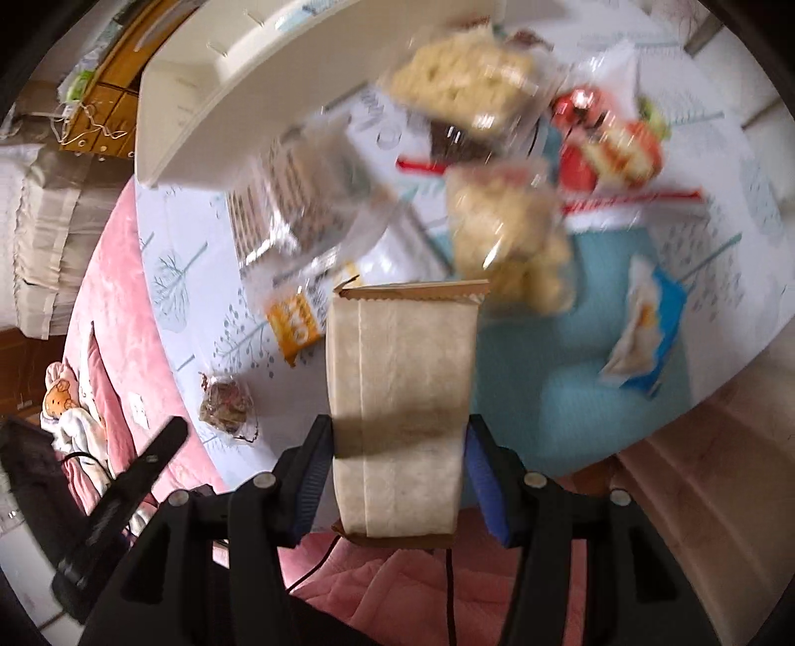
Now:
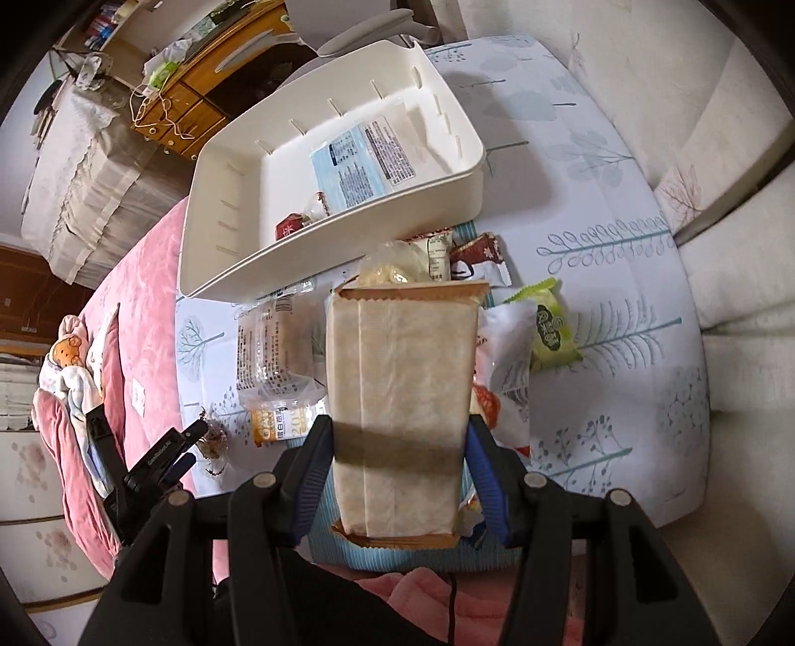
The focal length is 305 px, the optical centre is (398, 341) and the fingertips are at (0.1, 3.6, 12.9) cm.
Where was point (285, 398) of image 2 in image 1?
[318, 253]
